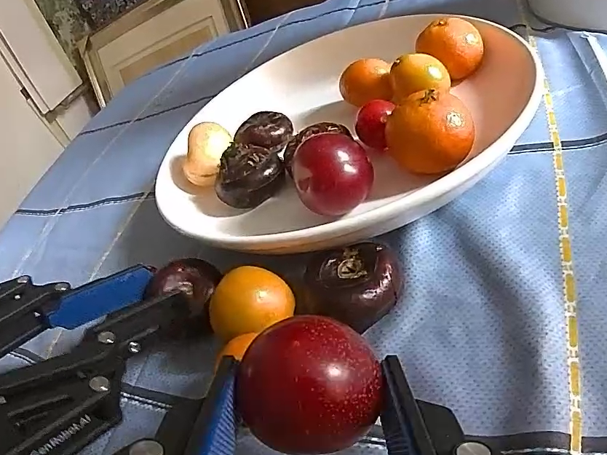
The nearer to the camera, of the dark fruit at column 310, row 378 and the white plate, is the dark fruit.
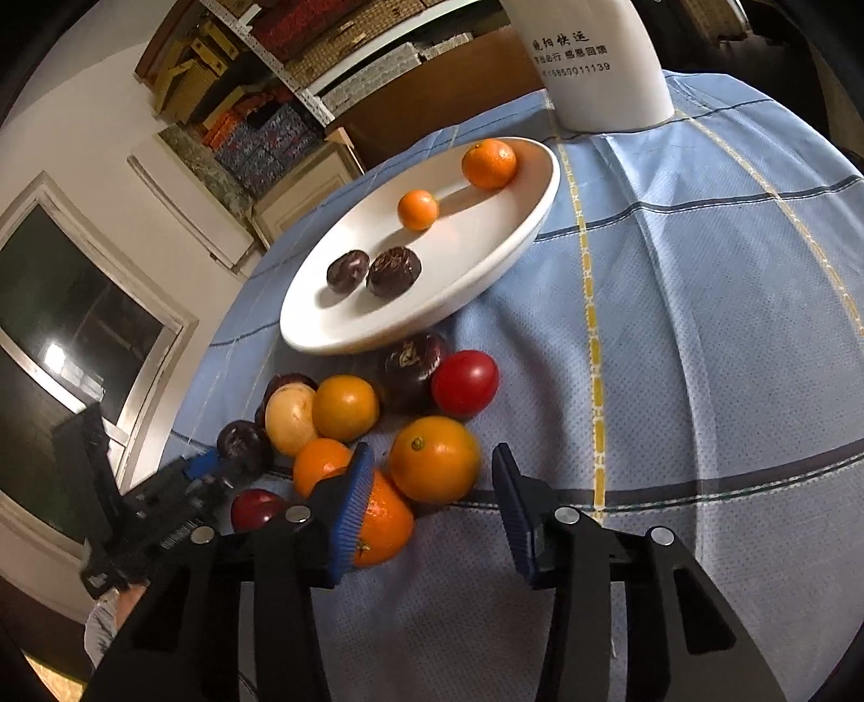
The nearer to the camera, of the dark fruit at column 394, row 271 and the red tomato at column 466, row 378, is the red tomato.
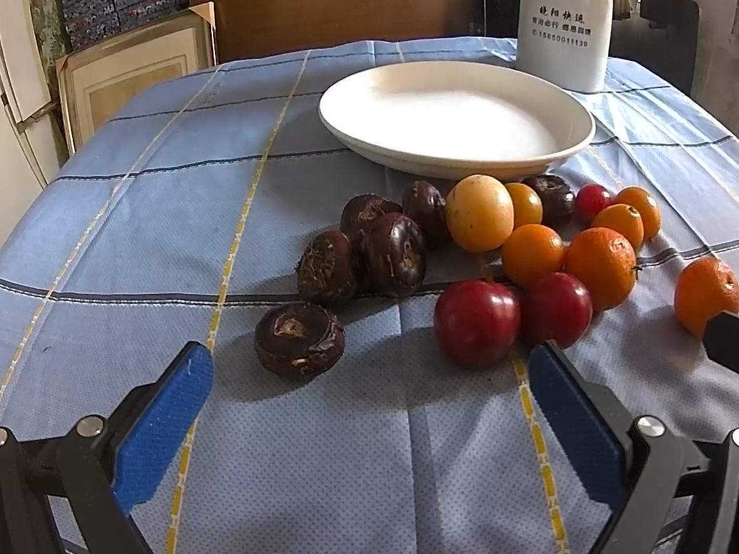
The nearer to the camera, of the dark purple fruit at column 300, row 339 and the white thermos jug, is the dark purple fruit.
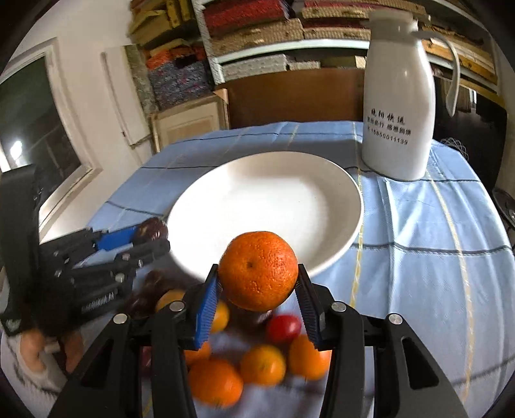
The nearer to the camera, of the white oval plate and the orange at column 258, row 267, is the orange.
